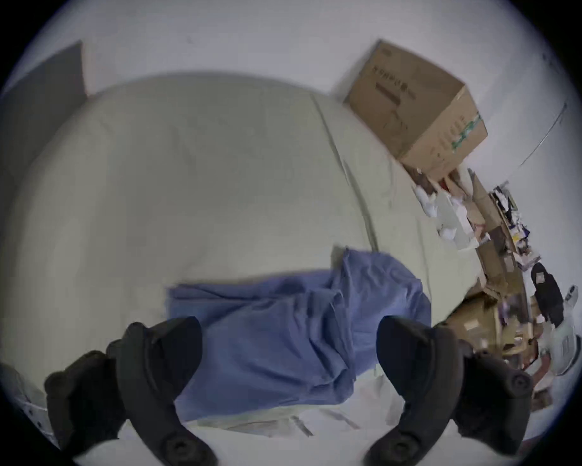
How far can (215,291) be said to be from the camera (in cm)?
19.9

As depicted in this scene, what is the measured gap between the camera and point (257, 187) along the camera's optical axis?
0.973ft

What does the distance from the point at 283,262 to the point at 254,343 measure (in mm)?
118

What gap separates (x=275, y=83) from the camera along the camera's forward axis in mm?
576

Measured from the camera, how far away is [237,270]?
226 mm

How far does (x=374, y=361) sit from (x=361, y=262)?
169 millimetres

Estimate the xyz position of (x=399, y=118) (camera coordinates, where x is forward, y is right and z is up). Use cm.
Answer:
(62.9, 50.0, 53.1)

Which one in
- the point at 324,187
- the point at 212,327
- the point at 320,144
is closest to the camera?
the point at 212,327

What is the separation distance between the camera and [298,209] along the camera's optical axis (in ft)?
1.00

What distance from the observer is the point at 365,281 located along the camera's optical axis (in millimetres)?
278

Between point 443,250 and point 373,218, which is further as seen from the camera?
point 443,250

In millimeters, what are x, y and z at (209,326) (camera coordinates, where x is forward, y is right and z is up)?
(173, -92, -105)

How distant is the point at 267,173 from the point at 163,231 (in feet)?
0.66

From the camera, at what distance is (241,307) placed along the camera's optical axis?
0.647ft

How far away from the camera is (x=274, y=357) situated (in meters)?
0.18

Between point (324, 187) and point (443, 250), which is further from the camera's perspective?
point (443, 250)

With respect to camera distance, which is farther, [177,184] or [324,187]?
[324,187]

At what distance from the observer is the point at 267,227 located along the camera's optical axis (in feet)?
0.89

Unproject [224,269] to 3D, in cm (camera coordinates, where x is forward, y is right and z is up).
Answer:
(21.9, -8.6, -4.7)

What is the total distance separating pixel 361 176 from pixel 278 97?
390 mm

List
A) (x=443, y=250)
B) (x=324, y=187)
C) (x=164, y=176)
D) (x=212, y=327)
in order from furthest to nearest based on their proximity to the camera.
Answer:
(x=443, y=250), (x=324, y=187), (x=164, y=176), (x=212, y=327)

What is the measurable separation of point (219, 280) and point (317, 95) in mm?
850
